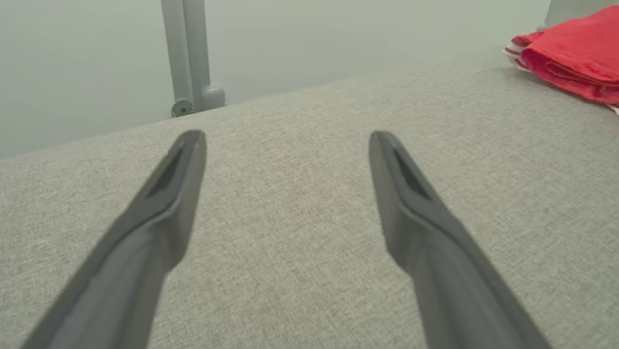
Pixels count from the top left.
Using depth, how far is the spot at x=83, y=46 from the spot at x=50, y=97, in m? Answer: around 0.089 metres
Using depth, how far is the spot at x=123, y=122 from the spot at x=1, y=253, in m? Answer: around 0.462 metres
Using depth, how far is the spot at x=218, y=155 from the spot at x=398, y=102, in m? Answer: around 0.173 metres
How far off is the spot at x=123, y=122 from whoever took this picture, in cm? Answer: around 62.9 centimetres
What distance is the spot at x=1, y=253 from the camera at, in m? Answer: around 0.205 metres
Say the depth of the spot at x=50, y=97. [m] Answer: around 0.551 metres
